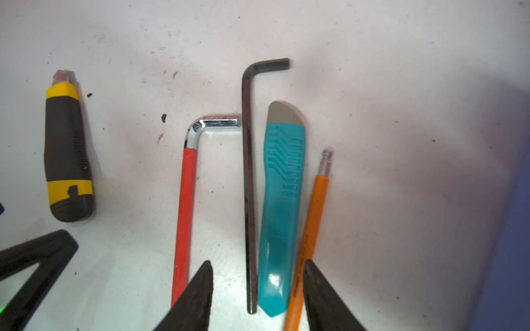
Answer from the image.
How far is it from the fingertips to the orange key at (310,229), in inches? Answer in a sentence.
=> Measured from the fingertips, the orange key at (310,229) is 2.6in away.
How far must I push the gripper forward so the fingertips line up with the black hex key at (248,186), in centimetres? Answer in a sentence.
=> The forward offset of the black hex key at (248,186) from the gripper's fingertips along the gripper's pointing direction is 7.3cm.
